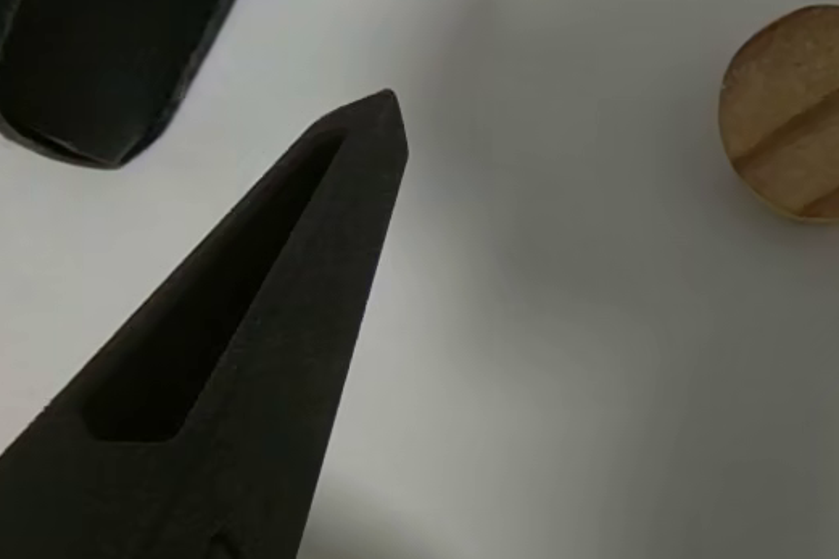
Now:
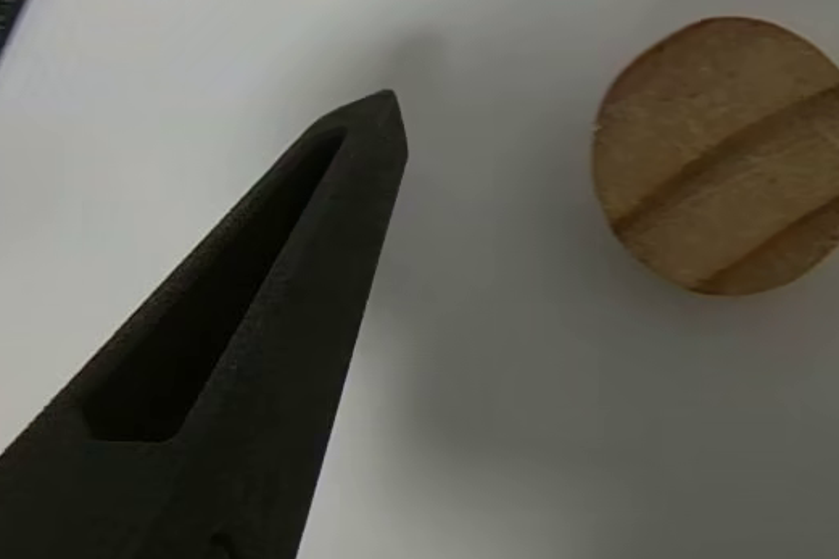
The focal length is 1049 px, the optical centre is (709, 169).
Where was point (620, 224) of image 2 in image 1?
[739, 161]
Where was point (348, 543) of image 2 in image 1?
[502, 424]
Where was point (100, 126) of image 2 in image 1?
[303, 84]
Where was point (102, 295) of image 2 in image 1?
hidden
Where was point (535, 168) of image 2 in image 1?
[659, 124]
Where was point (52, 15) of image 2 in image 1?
out of view
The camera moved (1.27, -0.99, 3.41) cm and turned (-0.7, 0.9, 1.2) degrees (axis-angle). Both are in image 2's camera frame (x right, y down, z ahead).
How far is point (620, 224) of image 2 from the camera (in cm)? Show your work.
Match in image 1: (739, 161)
Lens distortion: small
Corrected for the turn = (739, 161) rotated by (0.7, -0.9, -1.2) degrees = (722, 148)
Disparity in x = 722 − 620 = 102 px
Pixels from centre = 722 − 709 = 13 px
Depth = (focal length × move right − pixels from centre × move ahead) / disparity = (1049 × 1.27 − 13 × 3.41) / 102 = (1332.23 − 44.33) / 102 = 1287.9 / 102 = 12.6 cm
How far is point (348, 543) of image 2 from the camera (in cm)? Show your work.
Match in image 1: (502, 424)
Lens distortion: small
Corrected for the turn = (502, 424) rotated by (0.7, -0.9, -1.2) degrees = (491, 416)
Disparity in x = 491 − 348 = 143 px
Pixels from centre = 491 − 709 = -218 px
Depth = (focal length × move right − pixels from centre × move ahead) / disparity = (1049 × 1.27 − (-218) × 3.41) / 143 = (1332.23 − (-743.38)) / 143 = 2075.61 / 143 = 14.5 cm
